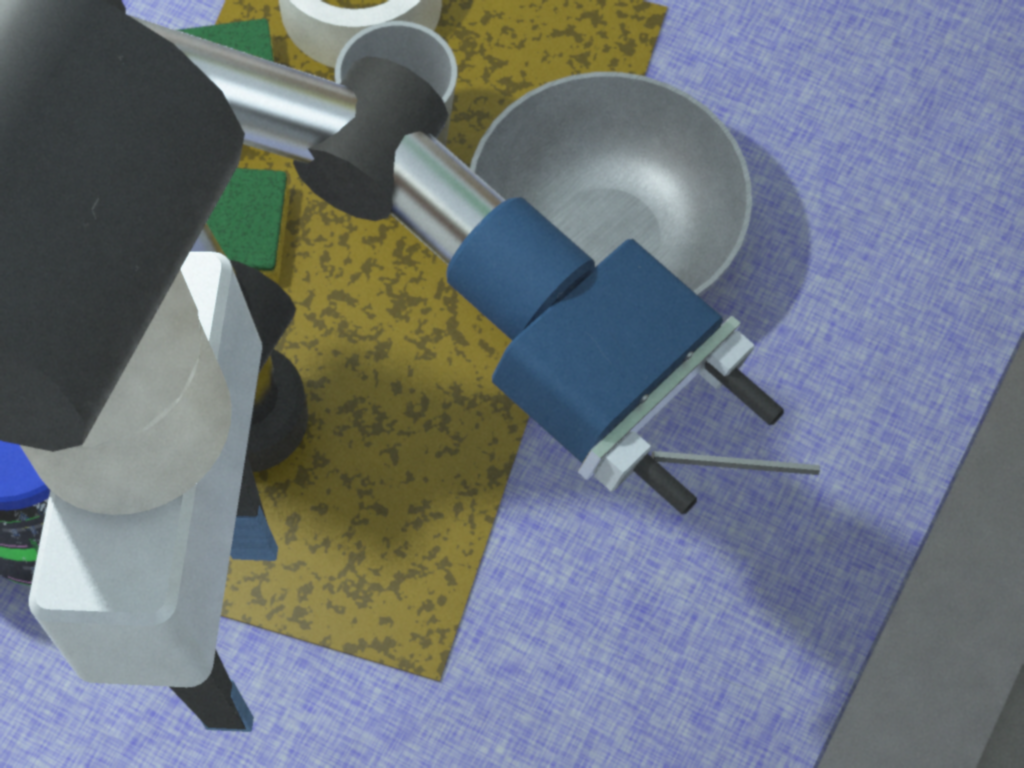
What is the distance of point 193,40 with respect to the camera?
1.003m

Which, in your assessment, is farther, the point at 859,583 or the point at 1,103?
the point at 859,583

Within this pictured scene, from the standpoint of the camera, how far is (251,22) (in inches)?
53.79

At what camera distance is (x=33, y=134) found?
22.10 inches

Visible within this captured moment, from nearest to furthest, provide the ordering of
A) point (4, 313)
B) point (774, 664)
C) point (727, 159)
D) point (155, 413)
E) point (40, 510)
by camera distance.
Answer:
point (4, 313), point (155, 413), point (40, 510), point (774, 664), point (727, 159)

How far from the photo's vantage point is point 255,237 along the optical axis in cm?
130.6

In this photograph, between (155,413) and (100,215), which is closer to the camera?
(100,215)

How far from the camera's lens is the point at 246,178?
1.323 m

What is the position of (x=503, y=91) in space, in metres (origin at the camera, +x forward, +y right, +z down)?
(1.380, -0.005, -0.179)

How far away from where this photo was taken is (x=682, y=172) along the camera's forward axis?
1.338m

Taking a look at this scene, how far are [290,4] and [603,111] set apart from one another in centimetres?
19.9

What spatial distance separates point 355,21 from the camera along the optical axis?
1344mm

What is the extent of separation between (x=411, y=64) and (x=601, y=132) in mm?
122

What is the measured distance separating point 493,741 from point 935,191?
430 mm

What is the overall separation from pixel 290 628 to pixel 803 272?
0.367 meters

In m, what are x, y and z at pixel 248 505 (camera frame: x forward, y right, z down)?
(0.829, -0.097, 0.045)

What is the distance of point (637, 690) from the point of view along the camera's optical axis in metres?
1.221

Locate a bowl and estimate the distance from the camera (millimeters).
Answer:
(625, 170), 1350 millimeters
